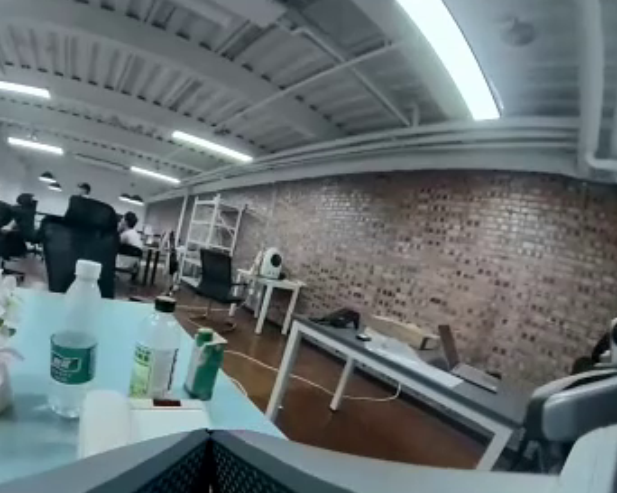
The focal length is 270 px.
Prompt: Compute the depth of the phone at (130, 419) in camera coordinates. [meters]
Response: 0.214 meters

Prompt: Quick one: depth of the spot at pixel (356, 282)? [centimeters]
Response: 360.6 centimeters

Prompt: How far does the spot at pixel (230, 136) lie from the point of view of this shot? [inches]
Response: 179.5 inches

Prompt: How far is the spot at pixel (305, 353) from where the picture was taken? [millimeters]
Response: 3272 millimeters

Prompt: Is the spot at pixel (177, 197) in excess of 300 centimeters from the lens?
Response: yes

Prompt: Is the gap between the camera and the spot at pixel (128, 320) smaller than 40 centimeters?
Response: no

